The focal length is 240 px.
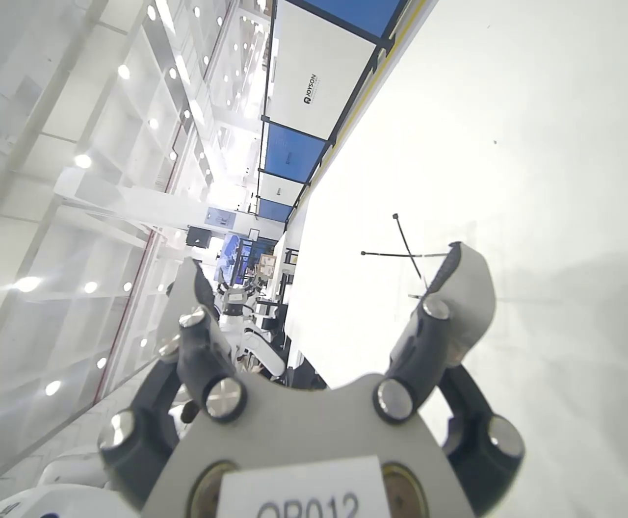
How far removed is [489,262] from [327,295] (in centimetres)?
36.1

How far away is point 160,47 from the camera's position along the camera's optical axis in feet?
17.977

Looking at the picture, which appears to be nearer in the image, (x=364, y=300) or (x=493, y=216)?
(x=493, y=216)

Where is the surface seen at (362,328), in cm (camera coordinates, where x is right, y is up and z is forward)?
(6.6, -11.8, 32.0)

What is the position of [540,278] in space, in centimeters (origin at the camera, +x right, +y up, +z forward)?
(13.7, -1.9, 13.6)

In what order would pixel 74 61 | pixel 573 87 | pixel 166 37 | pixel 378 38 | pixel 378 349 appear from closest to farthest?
1. pixel 573 87
2. pixel 378 349
3. pixel 378 38
4. pixel 74 61
5. pixel 166 37

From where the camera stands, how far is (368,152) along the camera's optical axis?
1.449 feet

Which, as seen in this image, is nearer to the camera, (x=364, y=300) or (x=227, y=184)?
(x=364, y=300)

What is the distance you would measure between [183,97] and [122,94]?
6.196 feet

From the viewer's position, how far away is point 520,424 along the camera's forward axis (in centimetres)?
12.9

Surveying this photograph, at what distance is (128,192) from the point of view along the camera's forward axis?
522.1cm

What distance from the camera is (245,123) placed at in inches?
267.71

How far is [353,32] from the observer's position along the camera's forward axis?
2027mm

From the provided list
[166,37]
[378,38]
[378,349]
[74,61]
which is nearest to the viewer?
[378,349]

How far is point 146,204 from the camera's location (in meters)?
5.353

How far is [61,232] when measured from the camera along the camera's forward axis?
14.201ft

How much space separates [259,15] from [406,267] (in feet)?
30.382

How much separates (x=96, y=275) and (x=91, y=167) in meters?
2.529

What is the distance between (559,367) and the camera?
12.0 cm

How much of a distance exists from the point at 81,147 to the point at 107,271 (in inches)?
115.93

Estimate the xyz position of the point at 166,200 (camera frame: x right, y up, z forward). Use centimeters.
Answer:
(-378.9, 116.5, 544.8)

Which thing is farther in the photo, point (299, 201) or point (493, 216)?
point (299, 201)

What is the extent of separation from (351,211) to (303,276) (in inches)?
14.17
